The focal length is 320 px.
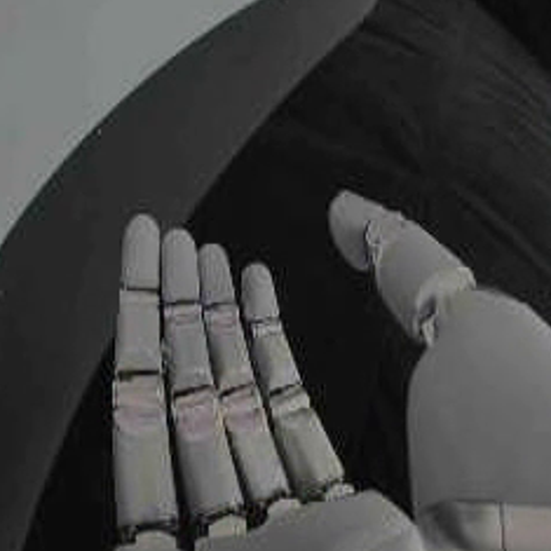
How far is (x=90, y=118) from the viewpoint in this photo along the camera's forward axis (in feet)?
0.55

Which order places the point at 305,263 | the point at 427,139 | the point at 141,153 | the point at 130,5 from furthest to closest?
the point at 427,139 → the point at 305,263 → the point at 141,153 → the point at 130,5

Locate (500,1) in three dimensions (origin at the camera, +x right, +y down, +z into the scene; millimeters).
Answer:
(1587, -1789, 1692)

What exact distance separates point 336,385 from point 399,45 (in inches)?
48.02

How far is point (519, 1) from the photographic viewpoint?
1614mm

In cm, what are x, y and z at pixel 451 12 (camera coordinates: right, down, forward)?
(98.8, -135.1, 151.2)

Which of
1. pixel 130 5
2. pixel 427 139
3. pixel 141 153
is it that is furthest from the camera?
pixel 427 139

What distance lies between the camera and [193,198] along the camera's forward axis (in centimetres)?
36.1

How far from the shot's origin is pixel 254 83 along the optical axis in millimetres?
357

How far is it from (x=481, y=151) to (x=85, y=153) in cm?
128.4

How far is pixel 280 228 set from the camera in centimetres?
74.8

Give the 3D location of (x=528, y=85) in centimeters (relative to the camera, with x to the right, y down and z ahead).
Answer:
(150.8, -102.8, 142.9)

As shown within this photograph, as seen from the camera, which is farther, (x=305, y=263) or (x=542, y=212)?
(x=542, y=212)

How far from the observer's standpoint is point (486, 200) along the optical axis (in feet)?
3.03

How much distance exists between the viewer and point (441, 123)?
1.03m

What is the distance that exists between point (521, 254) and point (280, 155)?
851 mm

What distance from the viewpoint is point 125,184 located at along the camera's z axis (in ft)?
0.77

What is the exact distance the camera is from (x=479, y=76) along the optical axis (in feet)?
4.16

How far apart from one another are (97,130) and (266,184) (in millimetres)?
628

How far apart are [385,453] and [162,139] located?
1.865 feet

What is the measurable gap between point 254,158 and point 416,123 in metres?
0.60

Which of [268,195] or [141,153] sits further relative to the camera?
[268,195]
